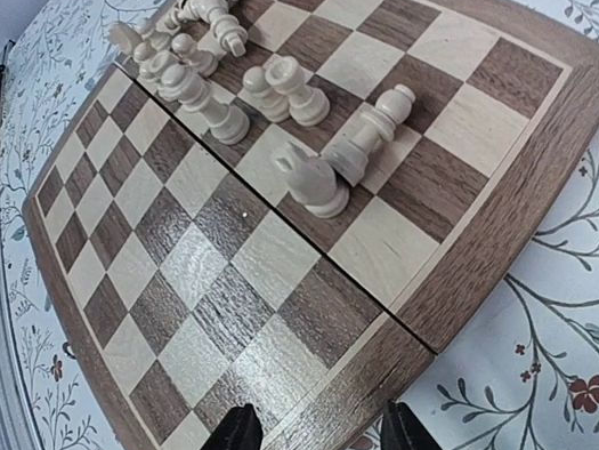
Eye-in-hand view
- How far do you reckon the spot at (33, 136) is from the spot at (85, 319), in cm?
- 26.9 cm
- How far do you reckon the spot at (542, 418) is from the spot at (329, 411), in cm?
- 8.3 cm
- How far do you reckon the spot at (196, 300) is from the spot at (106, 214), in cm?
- 9.0 cm
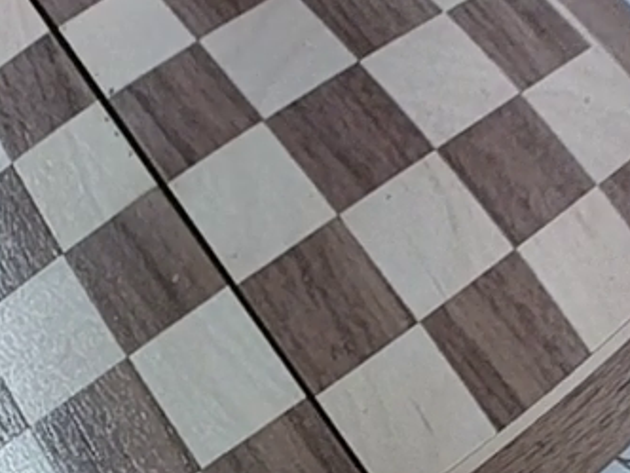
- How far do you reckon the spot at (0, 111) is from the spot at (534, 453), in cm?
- 16.0 cm
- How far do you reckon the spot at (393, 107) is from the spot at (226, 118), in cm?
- 4.1 cm
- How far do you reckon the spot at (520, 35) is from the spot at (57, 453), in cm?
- 15.9 cm
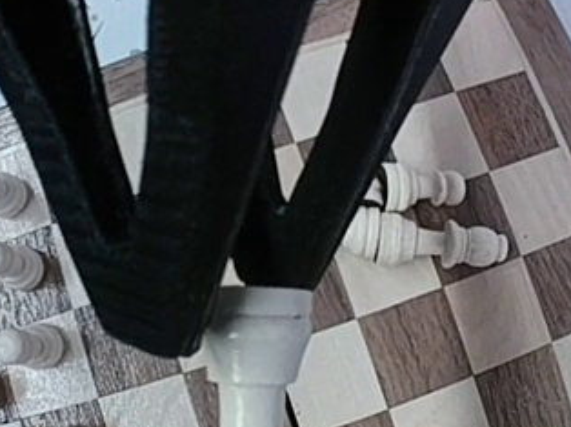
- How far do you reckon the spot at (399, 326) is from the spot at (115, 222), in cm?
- 13.1 cm
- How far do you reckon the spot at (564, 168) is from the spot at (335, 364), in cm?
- 10.5 cm
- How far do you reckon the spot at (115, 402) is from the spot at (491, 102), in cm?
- 16.4 cm
